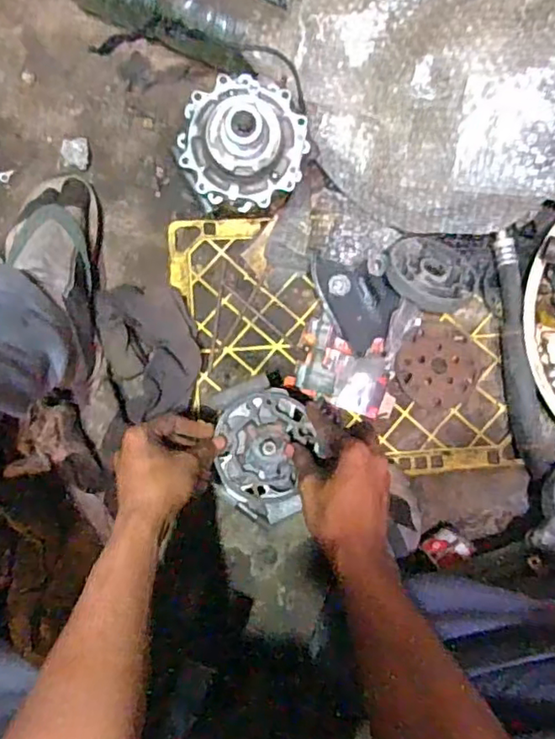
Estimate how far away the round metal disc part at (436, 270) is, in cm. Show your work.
Edges: (385, 274), (475, 274)
Physical size ~ 10.7 cm
Size in pixels = 475 - 385 = 90 px
Focal length ~ 580 px
Distance from the camera = focal length * physical size / size in pixels = 580 * 10.7 / 90 = 69.0 cm
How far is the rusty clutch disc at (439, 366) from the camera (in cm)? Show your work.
Edges: (407, 336), (468, 397)
Physical size ~ 10.7 cm
Size in pixels = sqrt((468 - 407)**2 + (397 - 336)**2) = 86 px
Distance from the camera = focal length * physical size / size in pixels = 580 * 10.7 / 86 = 72.2 cm
